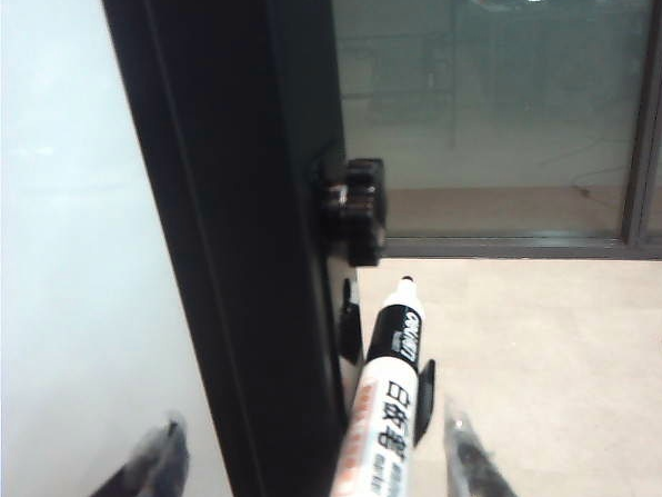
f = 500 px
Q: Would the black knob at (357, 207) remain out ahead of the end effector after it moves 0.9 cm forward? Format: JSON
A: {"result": true}
